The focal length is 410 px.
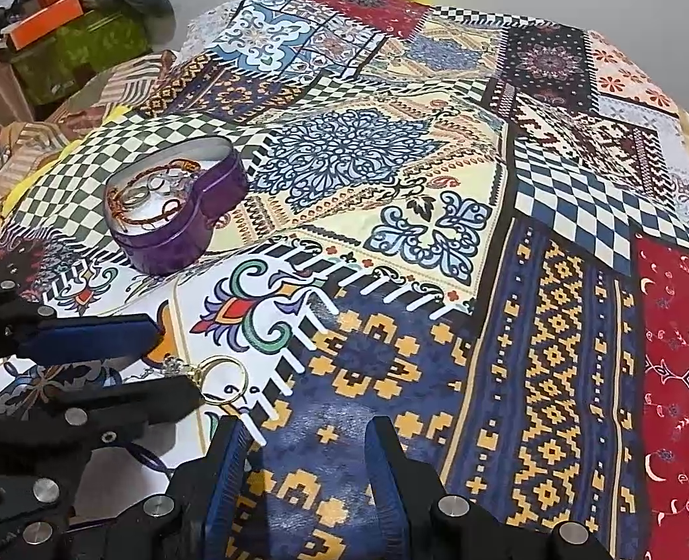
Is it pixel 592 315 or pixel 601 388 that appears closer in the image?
pixel 601 388

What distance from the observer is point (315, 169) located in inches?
10.53

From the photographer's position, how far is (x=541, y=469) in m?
0.115

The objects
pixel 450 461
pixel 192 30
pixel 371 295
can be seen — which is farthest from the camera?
pixel 192 30

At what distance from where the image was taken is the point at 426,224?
0.645ft

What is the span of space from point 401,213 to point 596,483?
5.77 inches

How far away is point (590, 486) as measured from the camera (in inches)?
4.42

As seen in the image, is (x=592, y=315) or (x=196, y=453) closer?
(x=196, y=453)

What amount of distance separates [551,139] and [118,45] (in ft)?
5.448

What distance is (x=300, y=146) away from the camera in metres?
0.287

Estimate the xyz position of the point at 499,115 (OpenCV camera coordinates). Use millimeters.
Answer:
(143, -152, 334)

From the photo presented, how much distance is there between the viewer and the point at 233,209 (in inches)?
10.37

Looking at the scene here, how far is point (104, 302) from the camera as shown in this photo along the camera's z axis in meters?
0.220

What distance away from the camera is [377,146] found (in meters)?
0.273

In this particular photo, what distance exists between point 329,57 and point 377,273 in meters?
0.420

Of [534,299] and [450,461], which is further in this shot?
[534,299]

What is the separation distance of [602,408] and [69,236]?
0.362 meters

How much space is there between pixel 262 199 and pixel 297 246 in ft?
0.301

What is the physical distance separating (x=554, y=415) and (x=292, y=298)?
11.5 cm

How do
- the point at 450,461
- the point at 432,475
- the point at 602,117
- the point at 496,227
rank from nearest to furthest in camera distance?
the point at 432,475 < the point at 450,461 < the point at 496,227 < the point at 602,117

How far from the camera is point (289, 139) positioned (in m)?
0.293

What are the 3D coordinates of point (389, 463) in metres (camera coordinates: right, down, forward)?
(0.012, 0.044, 0.092)

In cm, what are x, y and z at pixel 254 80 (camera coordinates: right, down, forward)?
(-10.3, -25.0, 45.7)
